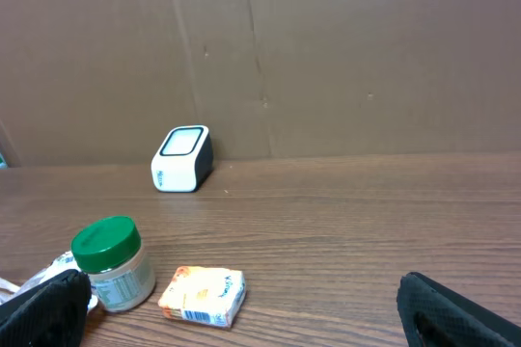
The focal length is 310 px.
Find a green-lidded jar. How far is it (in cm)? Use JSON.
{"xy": [108, 250], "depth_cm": 30.4}
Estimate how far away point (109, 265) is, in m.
0.309
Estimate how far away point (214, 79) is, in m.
0.623
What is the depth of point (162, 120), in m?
0.702
